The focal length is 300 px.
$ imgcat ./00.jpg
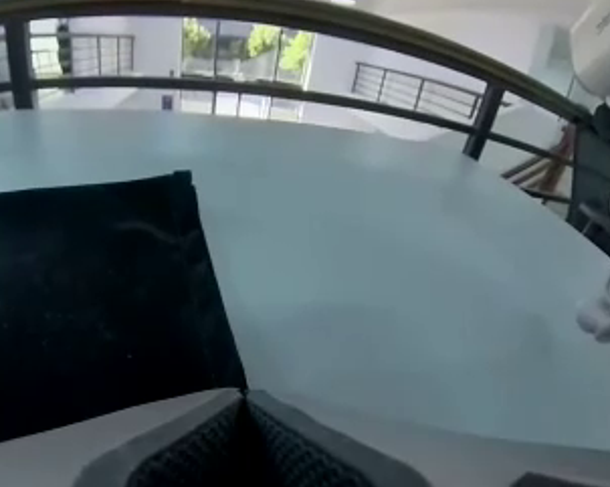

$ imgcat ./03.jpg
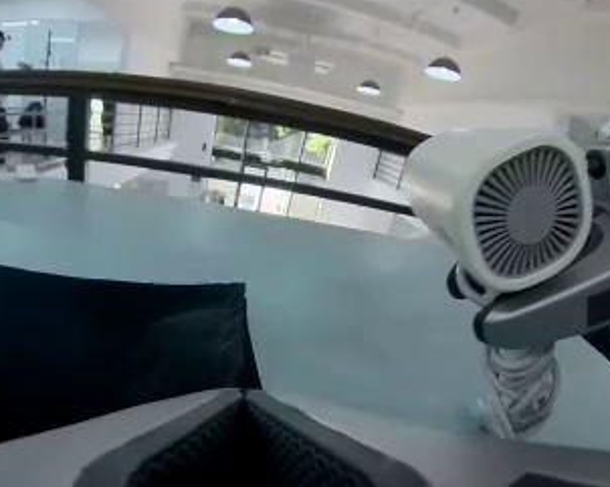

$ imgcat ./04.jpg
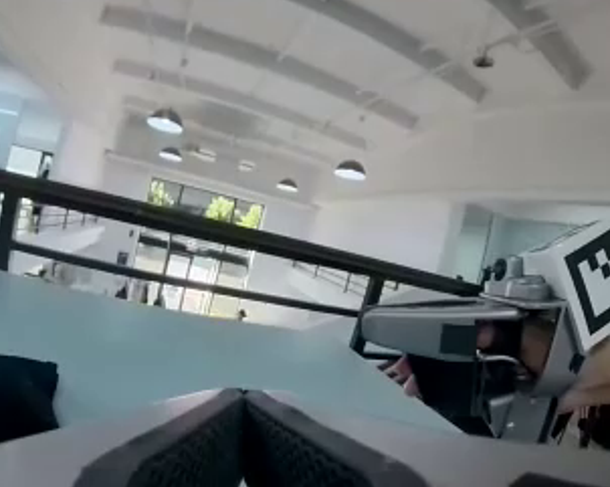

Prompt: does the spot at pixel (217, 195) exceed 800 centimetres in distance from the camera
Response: No.

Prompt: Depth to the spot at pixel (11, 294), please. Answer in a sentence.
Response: Looking through the camera, the spot at pixel (11, 294) is about 47.9 centimetres away.

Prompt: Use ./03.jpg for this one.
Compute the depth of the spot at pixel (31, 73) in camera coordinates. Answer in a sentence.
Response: The distance between the lens and the spot at pixel (31, 73) is 58.5 centimetres.

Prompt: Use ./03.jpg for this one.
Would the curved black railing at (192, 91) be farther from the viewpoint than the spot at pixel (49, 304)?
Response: Yes.

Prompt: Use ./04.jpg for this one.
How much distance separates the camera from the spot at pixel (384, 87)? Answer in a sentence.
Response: From the lens, the spot at pixel (384, 87) is about 478.5 centimetres away.

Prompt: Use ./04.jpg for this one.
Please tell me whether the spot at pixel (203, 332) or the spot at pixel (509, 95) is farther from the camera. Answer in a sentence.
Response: Between the spot at pixel (203, 332) and the spot at pixel (509, 95), the more distant from the lens is the spot at pixel (509, 95).

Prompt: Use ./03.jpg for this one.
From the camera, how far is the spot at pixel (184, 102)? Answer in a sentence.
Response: As far as I can tell, the spot at pixel (184, 102) is 73.1 centimetres from the camera.

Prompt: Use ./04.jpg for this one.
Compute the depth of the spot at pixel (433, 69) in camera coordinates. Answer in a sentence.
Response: The spot at pixel (433, 69) has a depth from the camera of 379.7 centimetres.

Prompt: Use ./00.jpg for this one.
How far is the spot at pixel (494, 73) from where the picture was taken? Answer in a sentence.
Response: The distance from the camera to the spot at pixel (494, 73) is 88.0 centimetres.

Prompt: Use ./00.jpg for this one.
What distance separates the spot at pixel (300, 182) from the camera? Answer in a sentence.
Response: The spot at pixel (300, 182) lies at roughly 35.8 centimetres from the camera.

